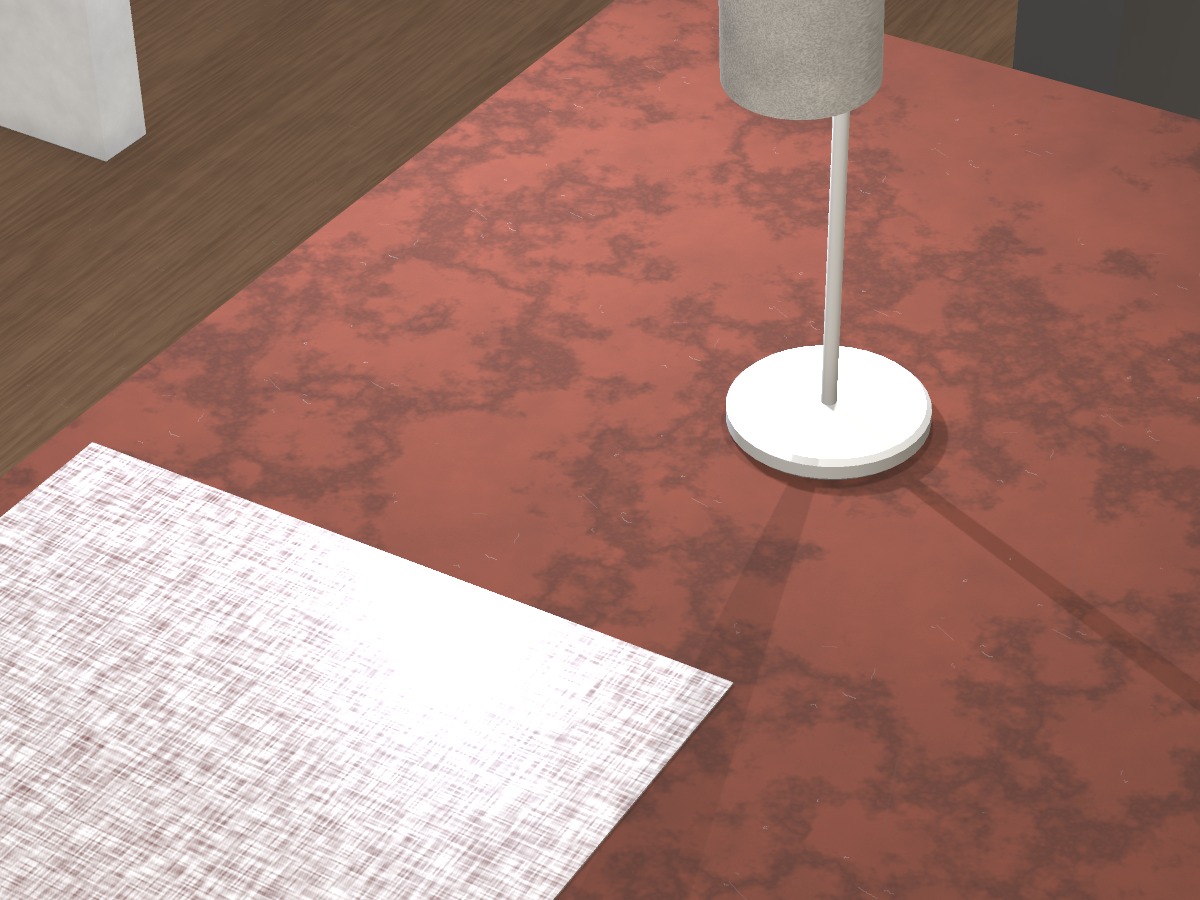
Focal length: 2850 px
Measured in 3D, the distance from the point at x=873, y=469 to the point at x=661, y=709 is 0.7 feet.
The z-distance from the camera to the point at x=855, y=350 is 5.3 feet.
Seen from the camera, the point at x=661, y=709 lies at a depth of 4.6 feet.
